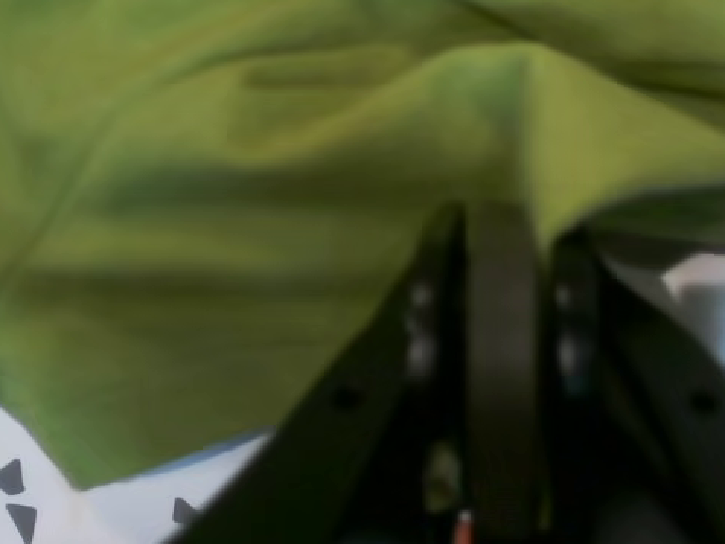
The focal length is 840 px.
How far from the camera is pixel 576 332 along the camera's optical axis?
91mm

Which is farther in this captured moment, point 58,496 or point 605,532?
point 58,496

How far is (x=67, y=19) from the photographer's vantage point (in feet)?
0.506

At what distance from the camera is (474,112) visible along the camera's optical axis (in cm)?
12.4

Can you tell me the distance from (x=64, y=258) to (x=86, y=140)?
0.069 ft

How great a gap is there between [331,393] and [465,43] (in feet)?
0.220

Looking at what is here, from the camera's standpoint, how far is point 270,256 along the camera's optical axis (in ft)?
0.476

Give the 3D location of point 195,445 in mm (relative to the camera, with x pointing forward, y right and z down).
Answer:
(156, -29, 32)

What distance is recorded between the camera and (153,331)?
0.511 ft

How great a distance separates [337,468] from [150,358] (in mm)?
87

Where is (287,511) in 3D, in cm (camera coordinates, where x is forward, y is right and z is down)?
(7.1, -0.6, 2.0)

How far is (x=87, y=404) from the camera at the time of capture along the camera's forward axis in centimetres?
16.0

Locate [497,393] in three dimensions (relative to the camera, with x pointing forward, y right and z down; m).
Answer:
(0.091, 0.015, 0.014)

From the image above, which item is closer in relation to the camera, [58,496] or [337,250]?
[337,250]

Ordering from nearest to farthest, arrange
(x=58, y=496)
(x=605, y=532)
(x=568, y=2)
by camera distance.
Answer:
(x=605, y=532) < (x=568, y=2) < (x=58, y=496)

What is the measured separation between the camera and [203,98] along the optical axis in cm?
14.2

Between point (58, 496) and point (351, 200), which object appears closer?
point (351, 200)

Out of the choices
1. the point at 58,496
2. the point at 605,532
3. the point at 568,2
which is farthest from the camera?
the point at 58,496

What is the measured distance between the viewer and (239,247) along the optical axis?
0.147m

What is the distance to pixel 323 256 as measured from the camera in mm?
142

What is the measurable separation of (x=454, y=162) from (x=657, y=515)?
2.72 inches

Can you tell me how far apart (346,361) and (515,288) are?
21 millimetres

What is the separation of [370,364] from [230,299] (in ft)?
0.212
